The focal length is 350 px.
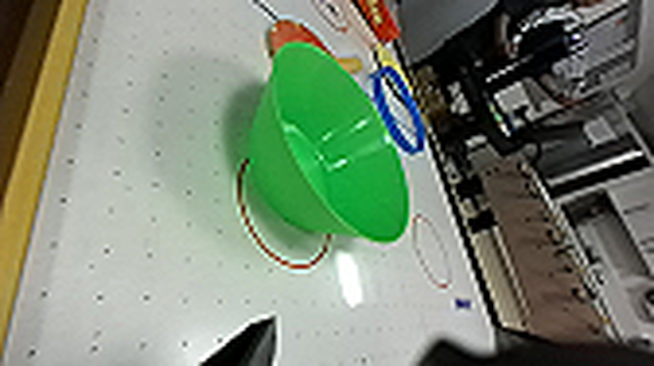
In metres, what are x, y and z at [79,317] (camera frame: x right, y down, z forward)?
(-0.124, 0.067, 0.177)

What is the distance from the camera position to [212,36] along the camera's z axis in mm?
353

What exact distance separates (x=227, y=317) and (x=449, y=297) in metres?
0.435

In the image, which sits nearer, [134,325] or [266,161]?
[134,325]

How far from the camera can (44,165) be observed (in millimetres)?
178

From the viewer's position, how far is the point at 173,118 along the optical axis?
274mm

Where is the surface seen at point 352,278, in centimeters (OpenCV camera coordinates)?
(2.7, 10.2, 37.7)

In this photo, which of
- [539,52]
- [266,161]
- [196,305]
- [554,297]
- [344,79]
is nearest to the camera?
[196,305]

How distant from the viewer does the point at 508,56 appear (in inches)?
79.98

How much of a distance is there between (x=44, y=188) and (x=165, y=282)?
3.26 inches

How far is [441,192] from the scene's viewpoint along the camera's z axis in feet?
2.529

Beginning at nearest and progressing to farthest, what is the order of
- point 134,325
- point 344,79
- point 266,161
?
1. point 134,325
2. point 266,161
3. point 344,79

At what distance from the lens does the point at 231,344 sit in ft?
0.327

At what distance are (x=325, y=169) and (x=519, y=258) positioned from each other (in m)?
1.925

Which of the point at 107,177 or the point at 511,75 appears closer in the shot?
the point at 107,177

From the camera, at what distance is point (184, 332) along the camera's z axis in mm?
215

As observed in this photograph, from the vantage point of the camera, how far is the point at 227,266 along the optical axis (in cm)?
25.9

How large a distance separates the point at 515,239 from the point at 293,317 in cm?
205.0

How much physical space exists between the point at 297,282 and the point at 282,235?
0.043 m

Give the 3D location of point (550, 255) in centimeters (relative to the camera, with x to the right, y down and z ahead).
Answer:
(117.5, 37.7, 185.6)

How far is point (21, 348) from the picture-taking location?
0.515ft

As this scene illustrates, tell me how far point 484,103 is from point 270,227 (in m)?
1.979

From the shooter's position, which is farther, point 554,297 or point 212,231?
point 554,297
